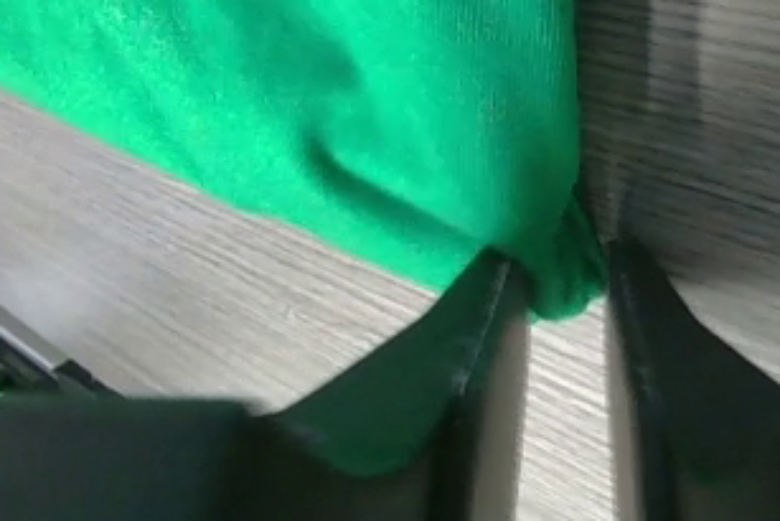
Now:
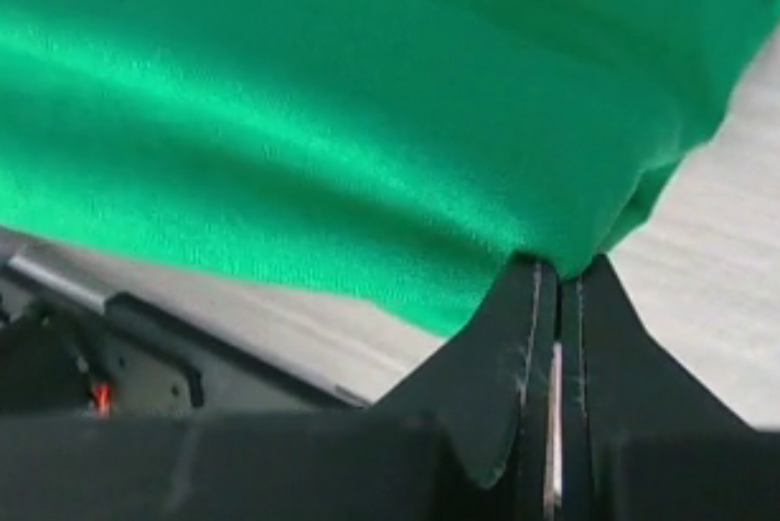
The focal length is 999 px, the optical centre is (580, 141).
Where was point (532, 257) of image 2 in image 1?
on the gripper
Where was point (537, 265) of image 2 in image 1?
on the gripper
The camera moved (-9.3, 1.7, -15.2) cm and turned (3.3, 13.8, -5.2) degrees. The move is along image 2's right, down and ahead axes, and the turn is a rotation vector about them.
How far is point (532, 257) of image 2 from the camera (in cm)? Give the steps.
Match in image 1: it moves with the camera, so can't triangulate
Estimated depth ≈ 13.4 cm
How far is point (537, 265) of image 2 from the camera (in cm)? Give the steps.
Match in image 1: it moves with the camera, so can't triangulate
Estimated depth ≈ 12.9 cm
